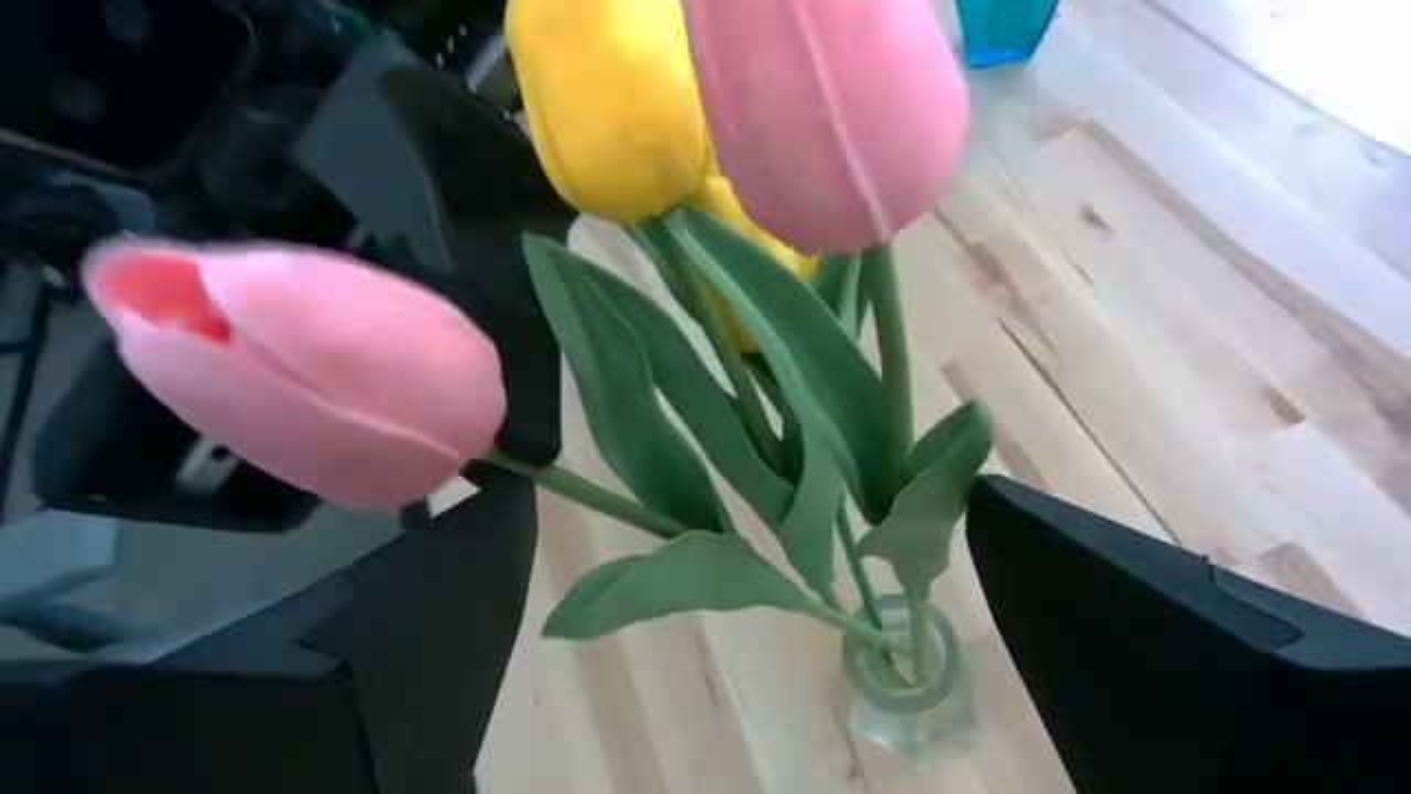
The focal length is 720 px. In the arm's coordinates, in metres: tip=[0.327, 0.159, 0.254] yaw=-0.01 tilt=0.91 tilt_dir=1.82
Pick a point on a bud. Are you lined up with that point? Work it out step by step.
Bud: pixel (309, 376)
Spot straight below the gripper: (906, 697)
Error right in the picture ≈ -0.045 m
Error up in the picture ≈ 0.007 m
Picture right, in the arm's axes = (cos(yaw), sin(yaw)) = (cos(-0.01), sin(-0.01)) = (1.000, -0.010)
Picture up, in the arm's axes = (-sin(yaw), cos(yaw)) = (0.010, 1.000)
Move = error right × picture right + error up × picture up = -0.045 × (1.000, -0.010) + 0.007 × (0.010, 1.000) = (-0.045, 0.007) m
Target = tip + move = (0.327, 0.159) + (-0.045, 0.007) = (0.282, 0.166) m
Distance to move = √((-0.045)² + 0.007²) = 0.046 m
Lined up (within 0.02 m)? 0.046 ≥ 0.02, so no
